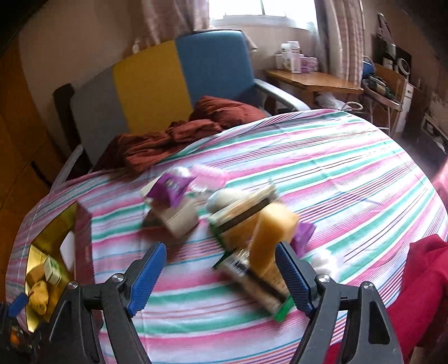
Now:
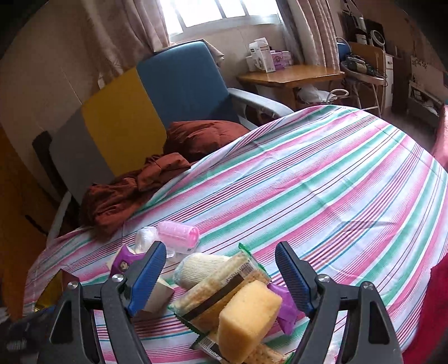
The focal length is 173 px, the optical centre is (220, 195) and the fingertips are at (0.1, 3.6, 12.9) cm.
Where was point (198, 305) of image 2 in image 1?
[233, 217]
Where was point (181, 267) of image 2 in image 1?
[216, 195]
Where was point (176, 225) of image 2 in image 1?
[210, 167]
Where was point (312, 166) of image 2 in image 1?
[321, 151]
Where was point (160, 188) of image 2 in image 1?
[192, 143]
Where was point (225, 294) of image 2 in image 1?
[256, 212]
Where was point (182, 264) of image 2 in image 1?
[216, 193]
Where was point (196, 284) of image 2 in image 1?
[231, 203]
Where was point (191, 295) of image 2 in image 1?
[229, 209]
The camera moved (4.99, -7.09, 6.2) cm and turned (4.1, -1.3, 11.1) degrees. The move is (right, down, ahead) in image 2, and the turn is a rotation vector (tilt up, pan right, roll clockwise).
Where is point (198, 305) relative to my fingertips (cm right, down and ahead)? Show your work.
In image 1: (233, 217)
Lens distortion: too large to triangulate
Depth ≈ 14.5 cm
Right of the camera ≈ -2.1 cm
Down from the camera ≈ 10.9 cm
From the fingertips = (right, down, depth) - fingertips = (-2.1, 10.9, 14.5) - (0.1, 3.6, 12.9) = (-2.2, 7.3, 1.6) cm
Would the fingertips close on that exact spot? no
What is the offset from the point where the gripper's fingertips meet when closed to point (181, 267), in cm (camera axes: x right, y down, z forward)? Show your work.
In image 1: (216, 195)
Lens distortion: too large to triangulate
Depth ≈ 19.9 cm
Right of the camera ≈ -4.8 cm
Down from the camera ≈ 9.0 cm
From the fingertips = (right, down, depth) - fingertips = (-4.8, 9.0, 19.9) - (0.1, 3.6, 12.9) = (-4.9, 5.4, 7.0) cm
Would the fingertips close on that exact spot? no
